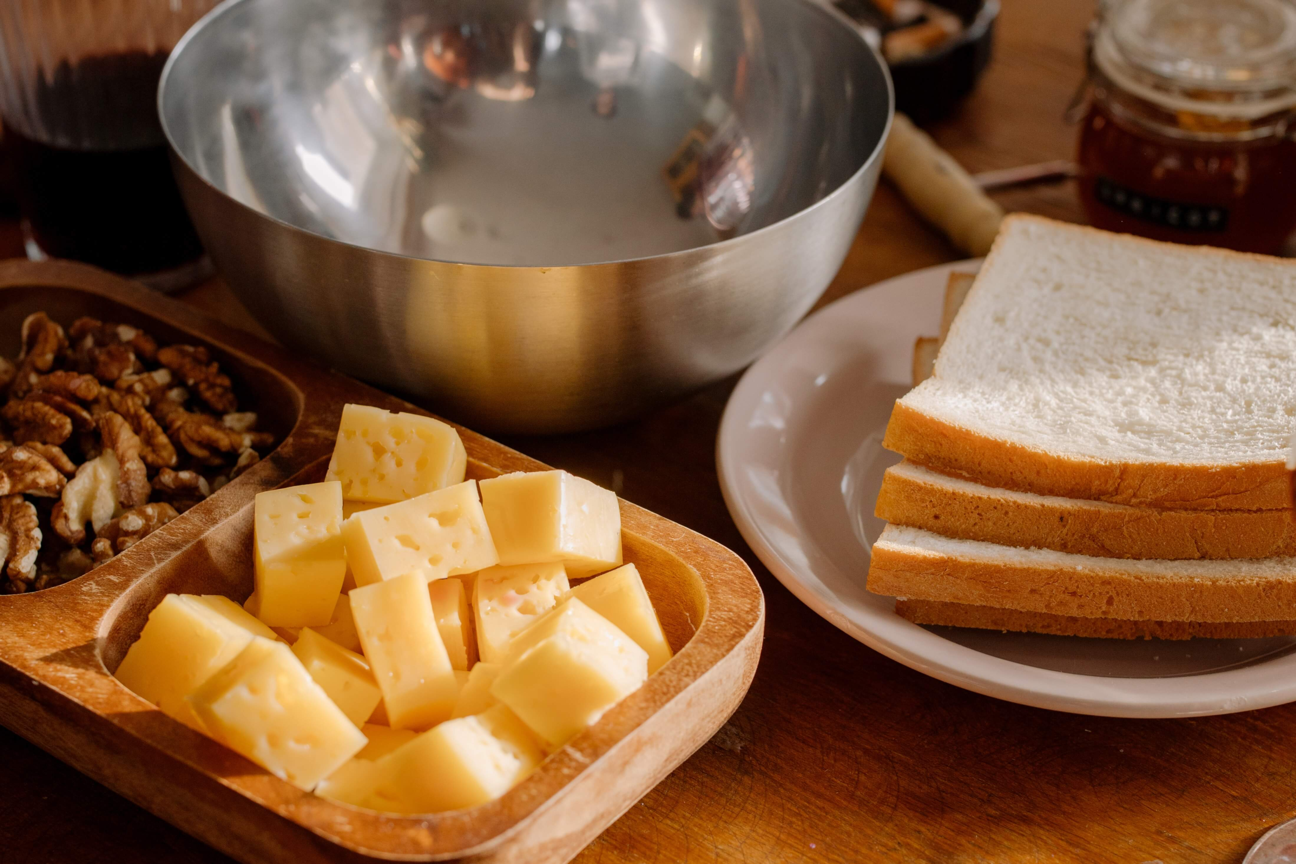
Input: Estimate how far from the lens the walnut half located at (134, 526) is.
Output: It's about 0.424 m away.
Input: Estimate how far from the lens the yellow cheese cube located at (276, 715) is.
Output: It's about 0.351 m away.
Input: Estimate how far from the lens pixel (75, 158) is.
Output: It's about 0.535 m away.
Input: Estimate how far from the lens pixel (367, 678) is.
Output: It's about 0.379 m away.
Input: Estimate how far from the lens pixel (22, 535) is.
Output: It's about 0.420 m away.
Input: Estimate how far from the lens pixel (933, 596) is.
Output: It's about 0.421 m away.
